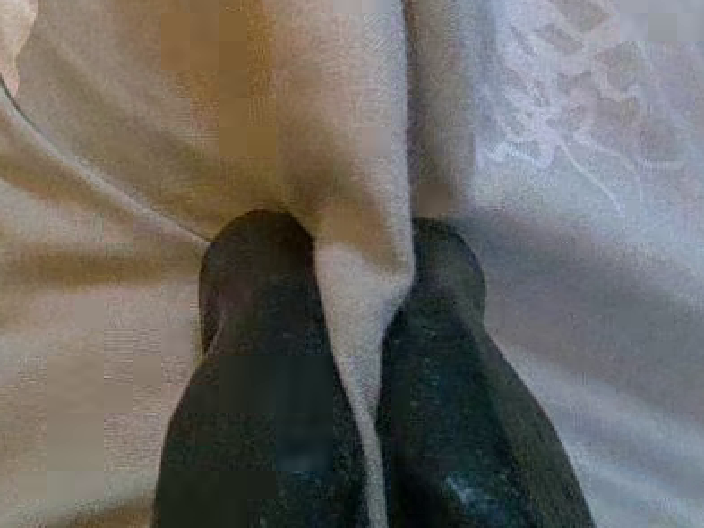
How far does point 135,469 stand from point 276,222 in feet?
0.124

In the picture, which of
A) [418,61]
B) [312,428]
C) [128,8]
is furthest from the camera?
[128,8]

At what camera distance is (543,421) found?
6.9cm

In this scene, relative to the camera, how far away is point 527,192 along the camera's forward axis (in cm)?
10.0

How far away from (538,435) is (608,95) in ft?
0.233

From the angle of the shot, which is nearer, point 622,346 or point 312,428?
point 312,428

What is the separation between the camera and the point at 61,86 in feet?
0.356

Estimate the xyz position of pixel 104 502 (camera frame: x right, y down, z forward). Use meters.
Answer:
(-0.031, 0.030, 0.090)

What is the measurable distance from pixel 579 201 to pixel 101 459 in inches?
2.94

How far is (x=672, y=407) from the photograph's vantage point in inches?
4.55

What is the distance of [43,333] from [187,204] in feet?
0.095

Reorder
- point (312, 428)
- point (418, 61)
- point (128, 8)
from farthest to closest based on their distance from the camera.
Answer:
point (128, 8) > point (418, 61) > point (312, 428)

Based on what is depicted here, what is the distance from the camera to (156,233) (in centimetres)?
10.0

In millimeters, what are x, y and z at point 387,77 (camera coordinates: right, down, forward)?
(3, -17, 67)

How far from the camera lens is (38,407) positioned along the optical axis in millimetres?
98

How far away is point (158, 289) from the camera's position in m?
0.101

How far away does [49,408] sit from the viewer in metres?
0.097

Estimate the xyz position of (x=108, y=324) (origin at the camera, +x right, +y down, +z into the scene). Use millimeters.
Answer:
(-35, 9, 100)

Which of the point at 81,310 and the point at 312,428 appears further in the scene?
the point at 81,310

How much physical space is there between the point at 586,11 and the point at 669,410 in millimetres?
65

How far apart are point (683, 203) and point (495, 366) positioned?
6.6 cm

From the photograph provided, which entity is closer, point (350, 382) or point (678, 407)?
point (350, 382)

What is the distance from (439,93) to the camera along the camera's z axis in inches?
3.25
